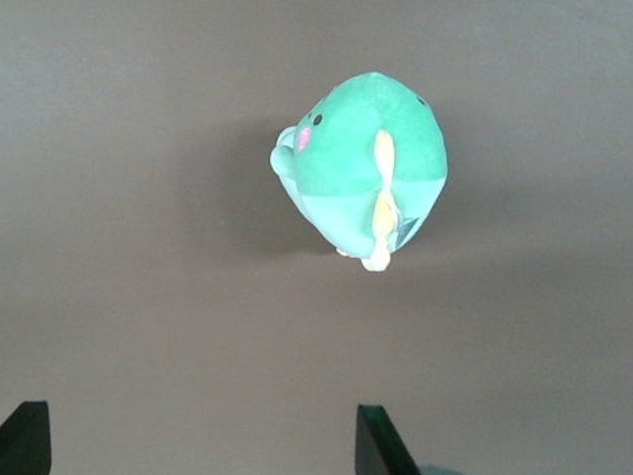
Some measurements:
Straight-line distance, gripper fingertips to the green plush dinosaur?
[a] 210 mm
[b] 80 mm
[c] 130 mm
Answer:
[a] 210 mm
